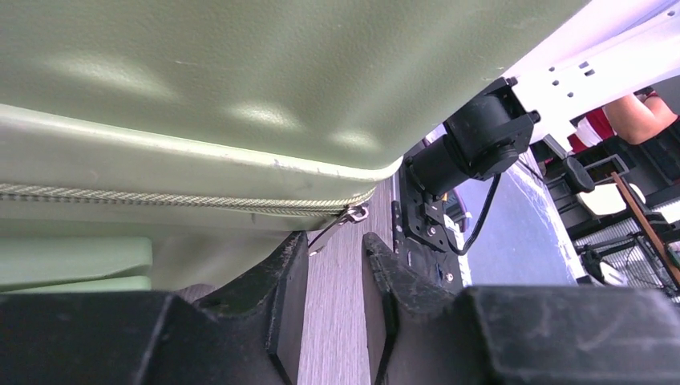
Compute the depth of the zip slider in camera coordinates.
13.4 cm
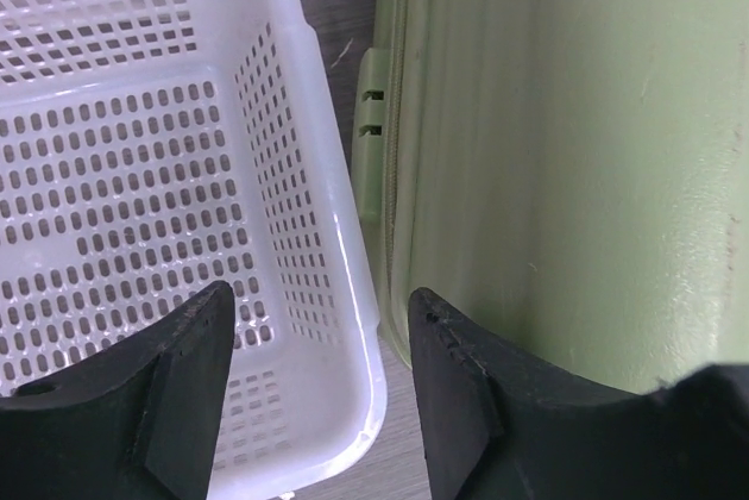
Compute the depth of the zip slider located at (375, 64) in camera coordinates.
24.8 cm
